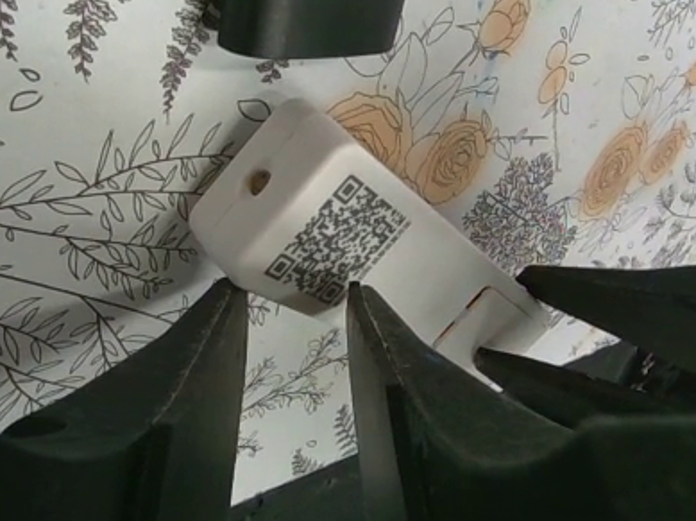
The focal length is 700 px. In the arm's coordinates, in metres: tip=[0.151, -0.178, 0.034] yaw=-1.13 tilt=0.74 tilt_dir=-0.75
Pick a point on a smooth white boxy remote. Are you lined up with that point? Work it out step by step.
Smooth white boxy remote: at (303, 217)
Going straight down, the gripper lands at: (296, 295)
Gap right in the picture ≈ -0.003 m
Gap up in the picture ≈ 0.026 m
Picture right, in the arm's axes = (cos(yaw), sin(yaw)) = (cos(-1.13), sin(-1.13)) = (0.427, -0.904)
Picture up, in the arm's axes = (-sin(yaw), cos(yaw)) = (0.904, 0.427)
Move = gap right × picture right + gap up × picture up = -0.003 × (0.427, -0.904) + 0.026 × (0.904, 0.427) = (0.022, 0.014) m
Target = tip + move = (0.151, -0.178) + (0.022, 0.014) = (0.173, -0.164) m
Length of the move = √(0.022² + 0.014²) = 0.026 m
Lined up (within 0.02 m)? 0.026 ≥ 0.02, so no
